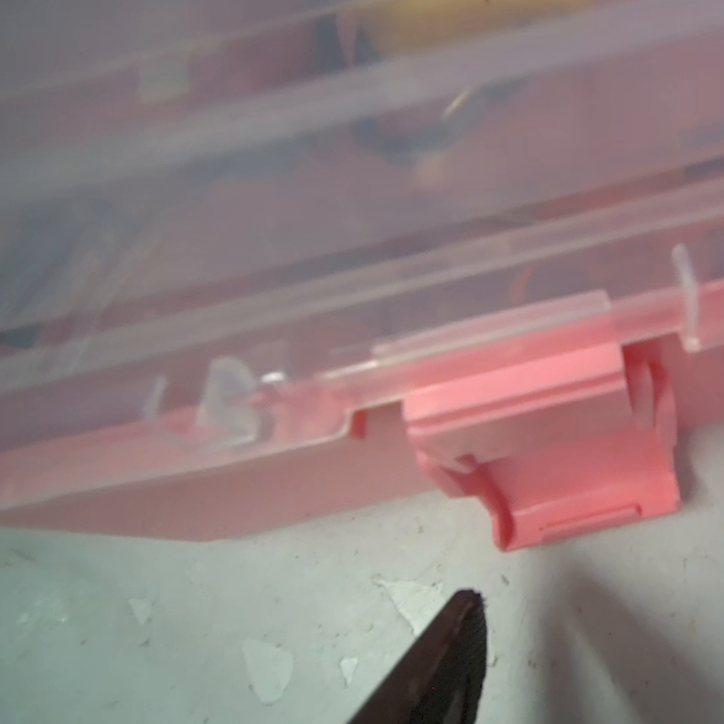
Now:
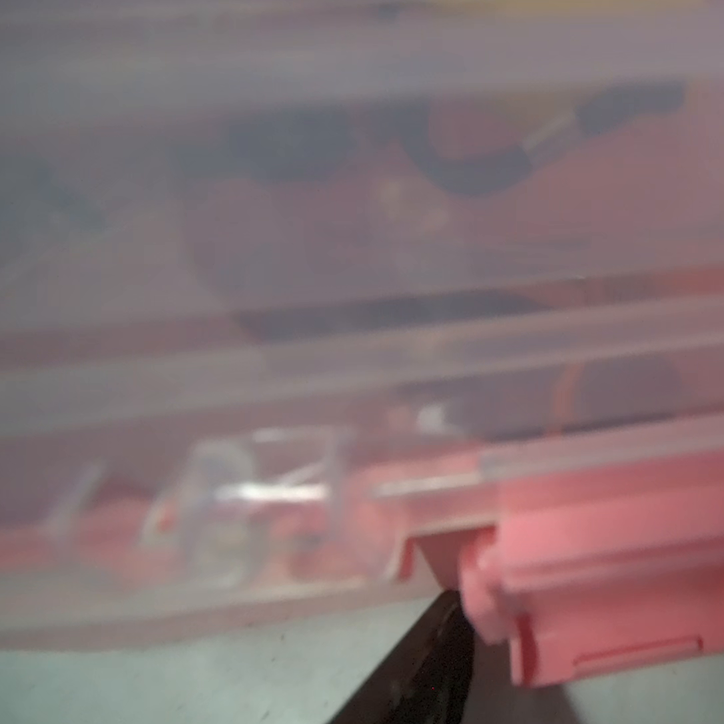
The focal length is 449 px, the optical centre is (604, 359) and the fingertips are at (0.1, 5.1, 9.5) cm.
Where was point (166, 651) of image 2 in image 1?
[263, 540]
